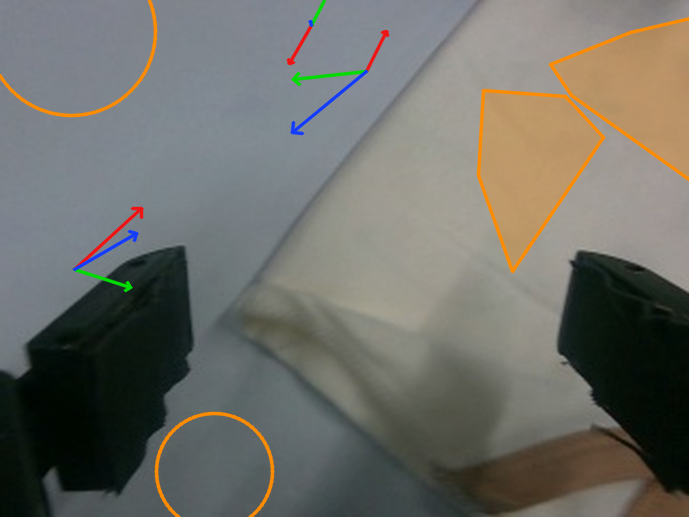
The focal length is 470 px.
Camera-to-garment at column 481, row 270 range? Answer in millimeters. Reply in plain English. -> The garment at column 481, row 270 sits about 143 millimetres away.
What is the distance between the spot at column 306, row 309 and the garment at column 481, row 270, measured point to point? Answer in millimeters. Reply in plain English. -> Looks like 54 millimetres.
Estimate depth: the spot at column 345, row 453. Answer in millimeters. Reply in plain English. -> Roughly 117 millimetres from the viewpoint.
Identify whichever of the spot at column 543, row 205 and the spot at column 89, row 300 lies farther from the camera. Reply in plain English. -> That would be the spot at column 543, row 205.
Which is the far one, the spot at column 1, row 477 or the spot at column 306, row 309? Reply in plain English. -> I'd go with the spot at column 306, row 309.
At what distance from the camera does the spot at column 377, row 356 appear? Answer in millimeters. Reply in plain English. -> The depth is 128 millimetres.
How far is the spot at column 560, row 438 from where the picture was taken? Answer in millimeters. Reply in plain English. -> Somewhere near 122 millimetres.
